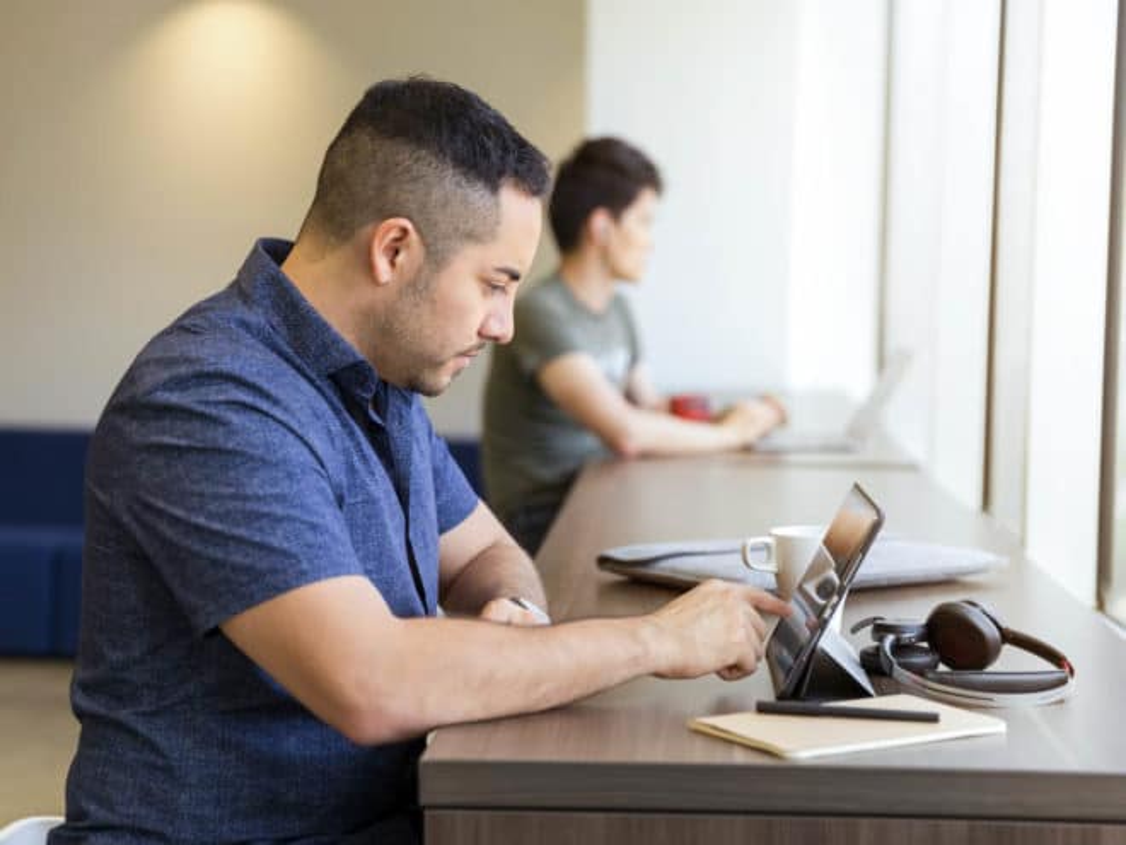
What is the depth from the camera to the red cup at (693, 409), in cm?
422.3
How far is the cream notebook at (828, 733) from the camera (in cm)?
137.1
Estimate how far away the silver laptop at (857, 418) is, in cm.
381.8
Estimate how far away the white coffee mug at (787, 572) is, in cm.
185.8
